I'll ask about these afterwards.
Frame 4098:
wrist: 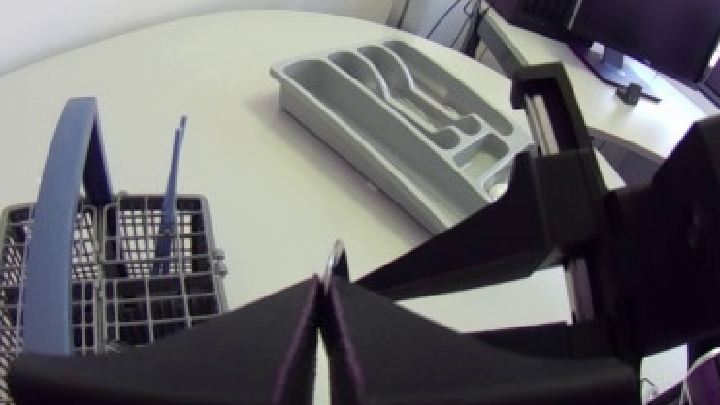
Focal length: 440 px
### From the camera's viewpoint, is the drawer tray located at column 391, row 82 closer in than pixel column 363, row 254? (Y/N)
N

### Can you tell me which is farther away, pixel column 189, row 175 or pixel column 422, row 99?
pixel column 422, row 99

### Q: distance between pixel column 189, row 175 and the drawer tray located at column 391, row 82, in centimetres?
35.7

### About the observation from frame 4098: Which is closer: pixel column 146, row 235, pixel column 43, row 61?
pixel column 146, row 235

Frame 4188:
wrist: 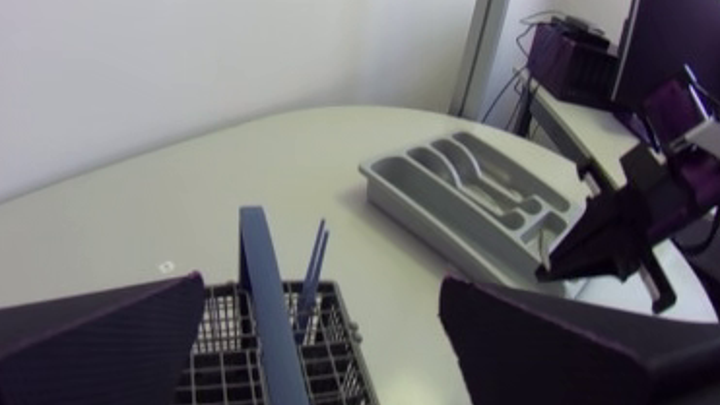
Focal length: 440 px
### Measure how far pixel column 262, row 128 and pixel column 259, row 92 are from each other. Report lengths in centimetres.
8.4

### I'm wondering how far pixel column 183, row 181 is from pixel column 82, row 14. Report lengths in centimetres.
30.4

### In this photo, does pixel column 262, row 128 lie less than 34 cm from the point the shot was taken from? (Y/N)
N

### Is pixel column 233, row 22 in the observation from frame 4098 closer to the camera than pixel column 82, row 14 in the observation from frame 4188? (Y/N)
N

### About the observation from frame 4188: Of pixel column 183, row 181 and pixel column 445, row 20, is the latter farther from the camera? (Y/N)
Y

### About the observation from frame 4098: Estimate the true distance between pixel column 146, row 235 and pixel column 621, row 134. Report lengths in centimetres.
99.6

